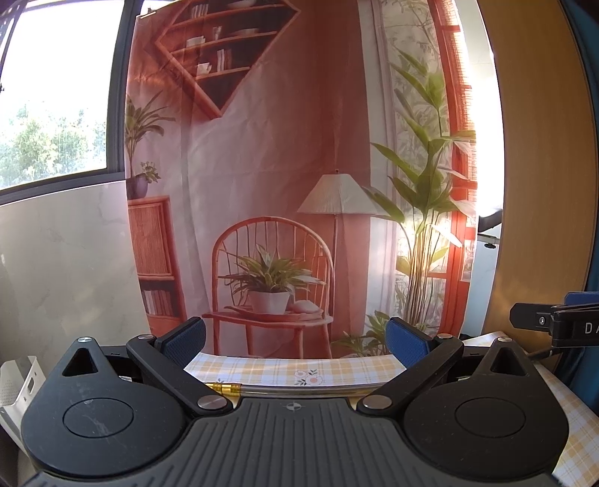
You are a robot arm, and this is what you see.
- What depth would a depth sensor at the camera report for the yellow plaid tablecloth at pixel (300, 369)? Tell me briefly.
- The yellow plaid tablecloth at pixel (300, 369) sits about 62.8cm away.
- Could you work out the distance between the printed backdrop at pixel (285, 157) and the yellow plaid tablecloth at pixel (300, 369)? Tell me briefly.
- Close to 60.4cm.
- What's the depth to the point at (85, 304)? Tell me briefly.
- Approximately 104.7cm.
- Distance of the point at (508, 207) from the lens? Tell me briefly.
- Close to 62.6cm.
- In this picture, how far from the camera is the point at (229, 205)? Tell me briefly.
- Approximately 88.5cm.
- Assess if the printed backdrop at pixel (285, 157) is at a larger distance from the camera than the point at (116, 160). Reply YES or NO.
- NO
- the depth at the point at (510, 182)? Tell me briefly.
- Maybe 60.8cm.
